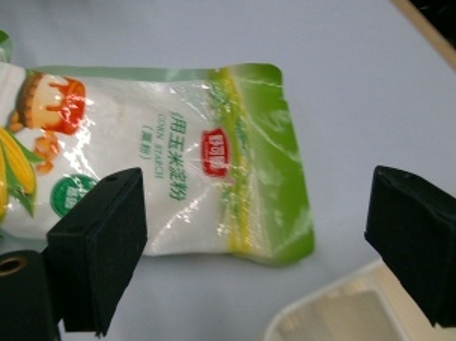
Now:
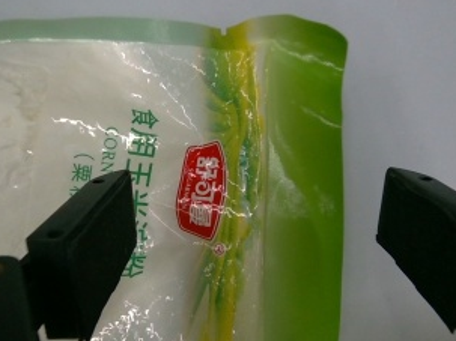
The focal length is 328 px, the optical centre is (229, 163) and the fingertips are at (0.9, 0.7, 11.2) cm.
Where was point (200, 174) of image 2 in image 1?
[212, 143]
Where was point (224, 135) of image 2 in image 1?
[223, 124]
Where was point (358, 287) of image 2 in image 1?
[321, 218]
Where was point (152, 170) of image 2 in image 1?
[184, 140]
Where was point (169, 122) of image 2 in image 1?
[190, 117]
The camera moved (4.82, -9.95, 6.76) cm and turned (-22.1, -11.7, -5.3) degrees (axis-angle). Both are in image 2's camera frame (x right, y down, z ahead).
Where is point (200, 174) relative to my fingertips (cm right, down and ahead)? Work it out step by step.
Match in image 1: (212, 143)
Lens distortion: small
Corrected for the turn = (212, 143) rotated by (22.1, 11.7, 5.3) degrees = (291, 6)
Parallax in y = 6 - 174 = -168 px
Pixels from centre = 6 - 163 = -157 px
Depth = (focal length · move down - pixels from centre · move ahead) / parallax = (328 · (-9.95) - (-157) · 6.76) / (-168) = (-3263.6 - (-1061.32)) / (-168) = -2202.28 / (-168) = 13.1 cm
Right of the camera = (x - centre x) · depth / focal length = (200 - 229) · 13.1 / 328 = -1.2 cm
Down from the camera = (y - centre y) · depth / focal length = (174 - 163) · 13.1 / 328 = 0.4 cm
From the fingertips = (right, down, depth) - fingertips = (-1.2, 0.4, 13.1) - (0.9, 0.7, 11.2) = (-2.1, -0.3, 1.9) cm
Would closing now pinch that exact spot? no
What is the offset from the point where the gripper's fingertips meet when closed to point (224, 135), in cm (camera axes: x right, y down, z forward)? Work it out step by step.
Match in image 1: (223, 124)
Lens distortion: small
Corrected for the turn = (223, 124) rotated by (22.1, 11.7, 5.3) degrees = (306, -18)
Parallax in y = -18 - 135 = -153 px
Pixels from centre = -18 - 163 = -181 px
Depth = (focal length · move down - pixels from centre · move ahead) / parallax = (328 · (-9.95) - (-181) · 6.76) / (-153) = (-3263.6 - (-1223.56)) / (-153) = -2040.04 / (-153) = 13.3 cm
Right of the camera = (x - centre x) · depth / focal length = (224 - 229) · 13.3 / 328 = -0.2 cm
Down from the camera = (y - centre y) · depth / focal length = (135 - 163) · 13.3 / 328 = -1.1 cm
From the fingertips = (right, down, depth) - fingertips = (-0.2, -1.1, 13.3) - (0.9, 0.7, 11.2) = (-1.1, -1.8, 2.1) cm
Would closing now pinch that exact spot? no
